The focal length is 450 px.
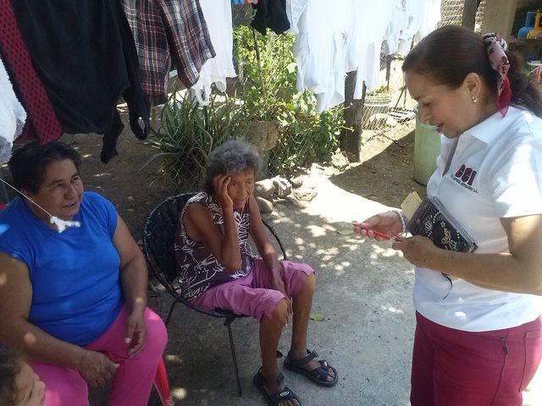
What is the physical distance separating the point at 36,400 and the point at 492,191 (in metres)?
1.40

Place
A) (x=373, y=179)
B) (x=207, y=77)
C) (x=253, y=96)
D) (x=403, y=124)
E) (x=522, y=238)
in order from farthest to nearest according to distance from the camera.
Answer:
(x=403, y=124), (x=373, y=179), (x=253, y=96), (x=207, y=77), (x=522, y=238)

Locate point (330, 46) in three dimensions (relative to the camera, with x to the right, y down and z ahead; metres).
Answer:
(0.46, -1.20, 3.43)

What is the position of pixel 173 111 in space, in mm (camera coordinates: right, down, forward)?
(-888, -834, 4059)

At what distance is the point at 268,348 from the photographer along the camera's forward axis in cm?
224

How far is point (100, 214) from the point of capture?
2.05 meters

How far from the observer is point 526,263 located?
3.49 feet

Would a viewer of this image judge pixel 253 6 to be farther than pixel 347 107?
No

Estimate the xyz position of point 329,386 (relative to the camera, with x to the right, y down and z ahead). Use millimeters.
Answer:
(319, 998, 2422)

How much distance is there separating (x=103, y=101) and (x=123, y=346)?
106 cm

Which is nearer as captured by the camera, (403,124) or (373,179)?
(373,179)

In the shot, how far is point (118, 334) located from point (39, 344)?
35 centimetres

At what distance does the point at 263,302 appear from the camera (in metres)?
2.16

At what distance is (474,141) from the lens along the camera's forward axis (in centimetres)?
120

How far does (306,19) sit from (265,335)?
2132 mm

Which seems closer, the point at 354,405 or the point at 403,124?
the point at 354,405

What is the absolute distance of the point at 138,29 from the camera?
1.82m

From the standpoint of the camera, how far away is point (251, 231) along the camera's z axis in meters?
2.54

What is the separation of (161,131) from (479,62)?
354 cm

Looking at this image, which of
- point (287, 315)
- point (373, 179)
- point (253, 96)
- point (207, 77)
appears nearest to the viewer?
point (287, 315)

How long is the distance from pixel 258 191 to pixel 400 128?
3433 millimetres

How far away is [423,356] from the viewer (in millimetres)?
1599

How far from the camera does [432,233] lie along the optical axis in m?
1.32
